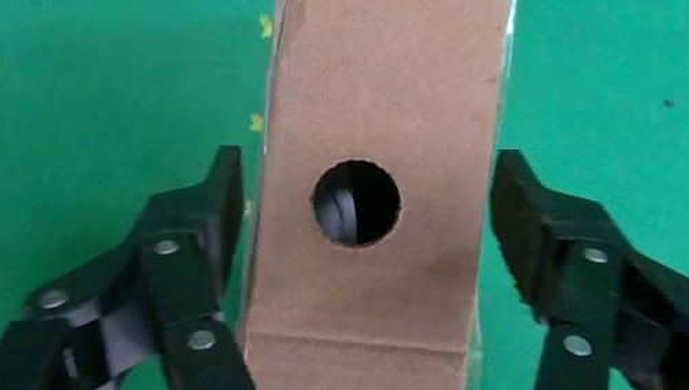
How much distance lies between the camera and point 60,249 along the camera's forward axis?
384 mm

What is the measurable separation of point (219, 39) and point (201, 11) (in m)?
0.021

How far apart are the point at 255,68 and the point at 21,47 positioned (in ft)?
0.489

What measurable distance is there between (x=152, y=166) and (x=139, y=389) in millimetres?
142

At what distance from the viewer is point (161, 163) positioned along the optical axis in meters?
0.384

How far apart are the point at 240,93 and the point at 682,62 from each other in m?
0.301

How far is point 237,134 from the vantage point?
1.267ft

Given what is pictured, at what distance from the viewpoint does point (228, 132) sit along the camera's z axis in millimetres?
386

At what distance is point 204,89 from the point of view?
0.382m

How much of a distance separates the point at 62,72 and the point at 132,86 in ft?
0.147

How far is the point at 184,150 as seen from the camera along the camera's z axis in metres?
0.385

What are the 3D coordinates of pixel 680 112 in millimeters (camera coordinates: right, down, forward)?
(229, -57, 412)

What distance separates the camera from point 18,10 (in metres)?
0.372

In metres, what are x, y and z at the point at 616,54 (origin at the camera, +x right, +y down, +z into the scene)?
(0.184, -0.095, 0.405)

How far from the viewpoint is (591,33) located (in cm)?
40.3

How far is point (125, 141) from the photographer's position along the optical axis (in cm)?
38.2

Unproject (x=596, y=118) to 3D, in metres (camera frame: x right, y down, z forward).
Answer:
(0.171, -0.052, 0.407)

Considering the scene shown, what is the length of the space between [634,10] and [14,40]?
0.410 m
